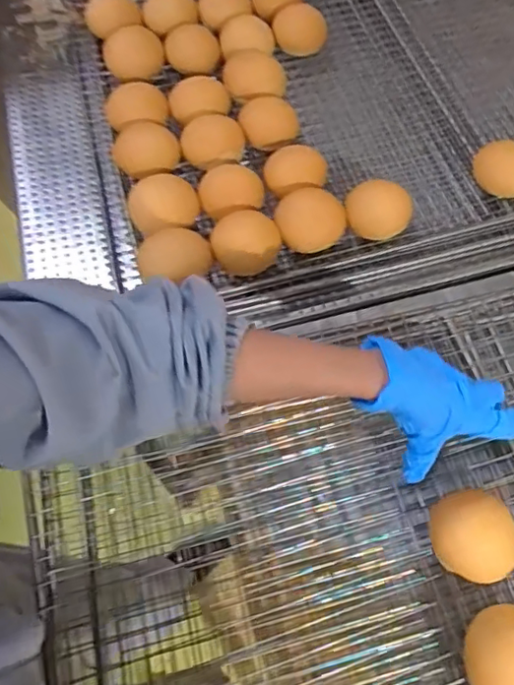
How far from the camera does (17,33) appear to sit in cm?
94.1

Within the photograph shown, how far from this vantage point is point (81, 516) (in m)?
0.53

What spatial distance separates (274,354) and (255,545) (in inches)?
8.10

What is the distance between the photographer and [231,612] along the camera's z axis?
50.3cm

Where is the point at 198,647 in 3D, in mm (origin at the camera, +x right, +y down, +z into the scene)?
(-46, 253, 490)

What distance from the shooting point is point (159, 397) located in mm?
402

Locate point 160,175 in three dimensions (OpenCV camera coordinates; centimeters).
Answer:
(-11.2, -20.1, 70.7)

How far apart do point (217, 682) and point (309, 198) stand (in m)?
0.48

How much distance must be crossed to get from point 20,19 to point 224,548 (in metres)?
0.89

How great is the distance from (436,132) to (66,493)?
628 mm

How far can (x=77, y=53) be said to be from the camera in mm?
904

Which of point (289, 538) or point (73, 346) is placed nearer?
point (73, 346)

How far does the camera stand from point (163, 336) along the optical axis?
0.39m

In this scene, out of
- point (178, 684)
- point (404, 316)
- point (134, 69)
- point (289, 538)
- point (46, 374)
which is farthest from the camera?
point (134, 69)

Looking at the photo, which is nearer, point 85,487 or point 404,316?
point 85,487

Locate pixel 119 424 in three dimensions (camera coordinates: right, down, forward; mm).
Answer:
(-92, 56, 406)

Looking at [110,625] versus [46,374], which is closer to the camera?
[46,374]

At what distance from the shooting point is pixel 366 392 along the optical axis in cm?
42.6

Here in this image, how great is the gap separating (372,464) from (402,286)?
228 millimetres

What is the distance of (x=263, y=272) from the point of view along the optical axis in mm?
656

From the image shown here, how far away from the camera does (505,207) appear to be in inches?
26.73

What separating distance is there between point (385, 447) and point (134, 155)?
461 mm

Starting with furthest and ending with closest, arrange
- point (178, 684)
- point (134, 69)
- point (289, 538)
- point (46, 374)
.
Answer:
point (134, 69)
point (289, 538)
point (178, 684)
point (46, 374)
